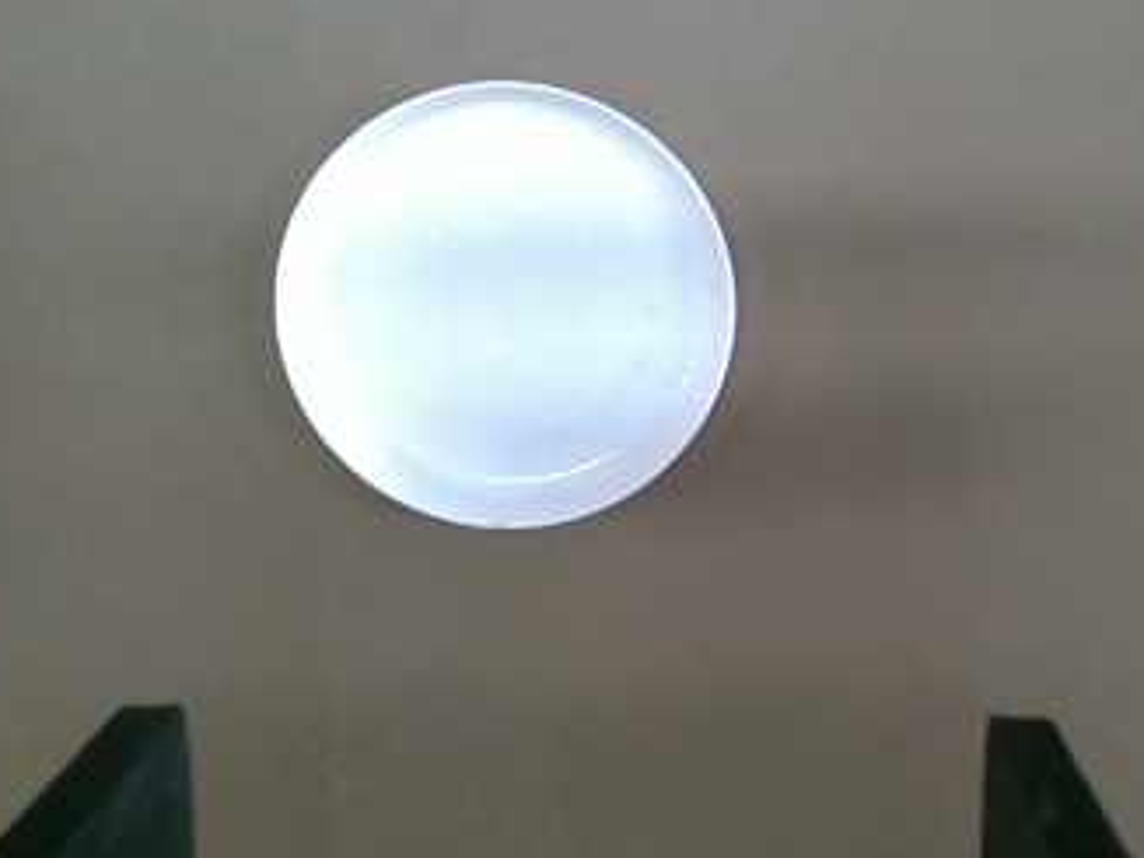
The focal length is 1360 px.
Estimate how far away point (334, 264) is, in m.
0.555
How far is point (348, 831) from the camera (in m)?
0.604
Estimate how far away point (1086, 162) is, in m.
0.562
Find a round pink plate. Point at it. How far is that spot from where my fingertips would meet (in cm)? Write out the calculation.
Where the fingertips would meet: pixel (602, 748), depth ≈ 16.4 cm
Round pink plate: pixel (512, 302), depth ≈ 56.3 cm
Ahead = object depth - fingertip depth = 56.3 - 16.4 = 39.9 cm
Right of the fingertips ≈ -6.3 cm
Down from the fingertips ≈ -4.0 cm
Total distance = sqrt(ahead^2 + right^2 + down^2) = sqrt(39.9^2 + (-6.3)^2 + (-4.0)^2) = 40.6 cm
